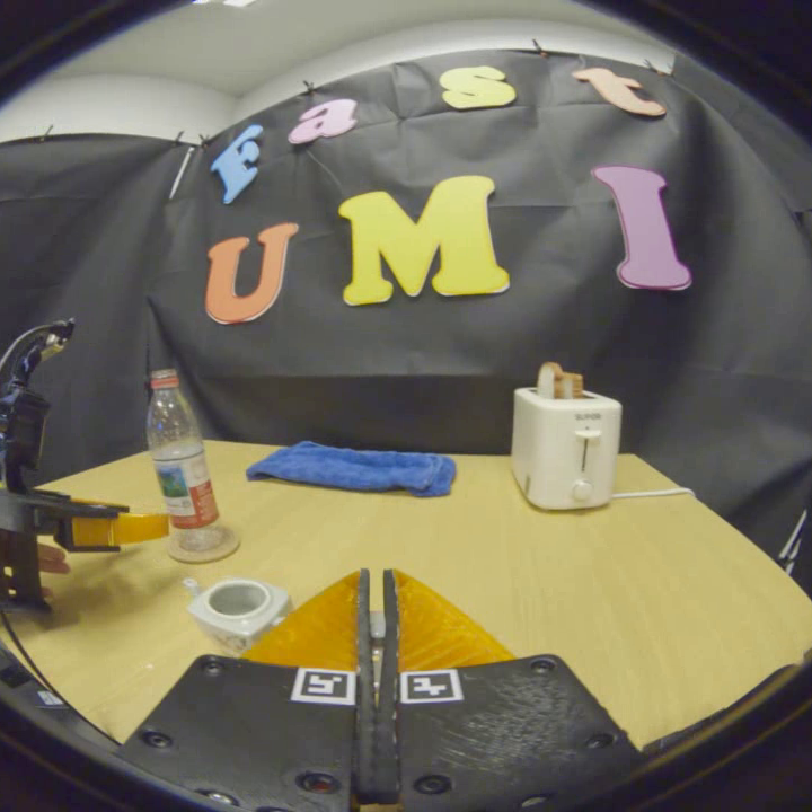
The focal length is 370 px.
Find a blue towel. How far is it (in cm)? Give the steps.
Location: (310, 464)
Edge pixels: (263, 459), (454, 477)
Span in pixels = √((454 - 263)² + (477 - 459)²) = 192 px
Physical span ≈ 33.1 cm
Depth = focal length · physical span / span in pixels = 370 · 33.1 / 192 = 63.8 cm
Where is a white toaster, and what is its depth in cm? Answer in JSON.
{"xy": [565, 430], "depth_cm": 39.1}
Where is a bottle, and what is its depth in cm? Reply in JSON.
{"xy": [200, 539], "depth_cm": 35.3}
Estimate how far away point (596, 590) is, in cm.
25.3
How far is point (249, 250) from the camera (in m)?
0.861
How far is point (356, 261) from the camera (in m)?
0.711
